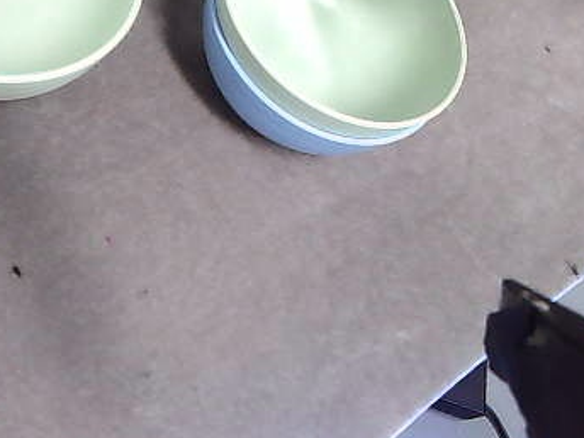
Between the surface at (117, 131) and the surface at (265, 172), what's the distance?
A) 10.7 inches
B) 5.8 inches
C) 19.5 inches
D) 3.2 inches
D) 3.2 inches

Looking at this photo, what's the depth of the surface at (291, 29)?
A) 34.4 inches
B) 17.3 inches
B) 17.3 inches

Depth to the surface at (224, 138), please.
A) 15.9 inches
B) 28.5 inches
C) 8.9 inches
A) 15.9 inches

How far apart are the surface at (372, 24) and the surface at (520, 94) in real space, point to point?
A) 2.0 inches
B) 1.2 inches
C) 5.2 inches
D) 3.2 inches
C) 5.2 inches

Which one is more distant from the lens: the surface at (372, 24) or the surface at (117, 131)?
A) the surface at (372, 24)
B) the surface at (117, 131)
A) the surface at (372, 24)

